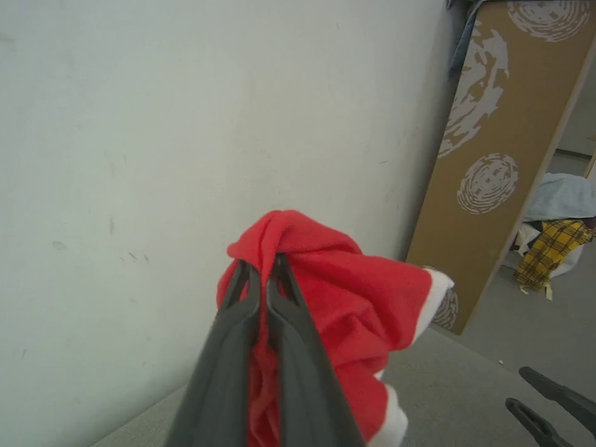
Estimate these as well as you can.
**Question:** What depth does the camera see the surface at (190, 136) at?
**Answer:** It's 41.1 cm away.

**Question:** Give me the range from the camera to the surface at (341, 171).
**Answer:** Looks like 69.5 cm.

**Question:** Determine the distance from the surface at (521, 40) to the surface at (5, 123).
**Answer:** Roughly 97.5 cm.

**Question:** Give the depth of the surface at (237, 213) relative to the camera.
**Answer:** Roughly 51.5 cm from the viewpoint.

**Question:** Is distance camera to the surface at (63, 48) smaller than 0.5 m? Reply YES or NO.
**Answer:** YES

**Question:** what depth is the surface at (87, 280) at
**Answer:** Close to 37.1 cm.

